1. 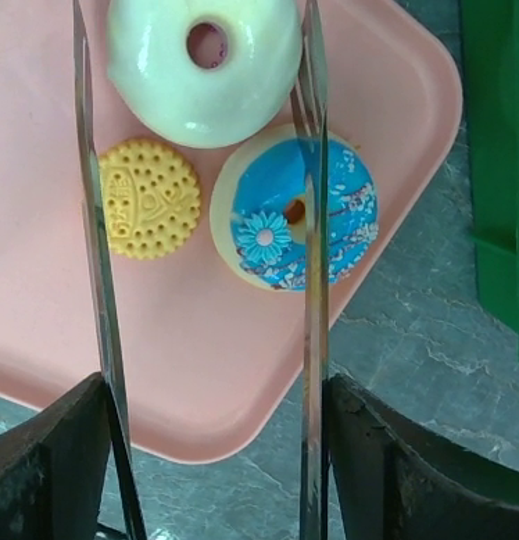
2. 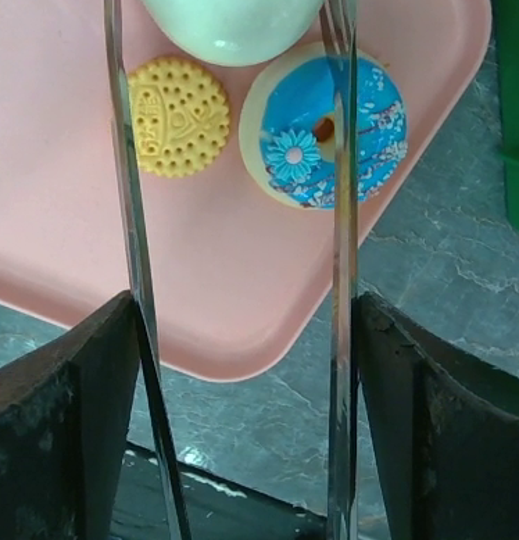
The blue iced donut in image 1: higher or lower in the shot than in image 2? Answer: Lower
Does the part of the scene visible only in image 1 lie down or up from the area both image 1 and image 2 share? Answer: Up
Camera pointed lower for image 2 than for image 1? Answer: Yes
